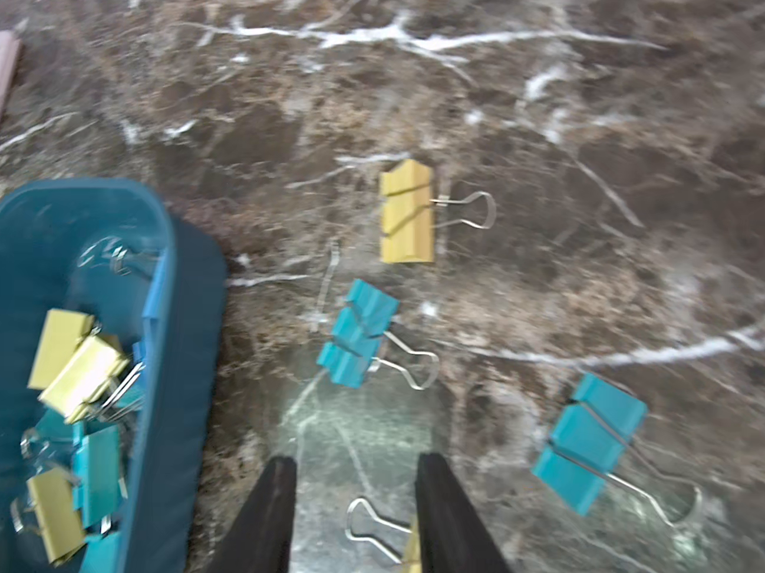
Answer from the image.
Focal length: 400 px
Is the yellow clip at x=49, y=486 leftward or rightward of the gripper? left
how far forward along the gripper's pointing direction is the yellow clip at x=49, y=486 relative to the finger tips approx. 10.3 centimetres
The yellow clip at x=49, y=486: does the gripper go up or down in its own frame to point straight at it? down
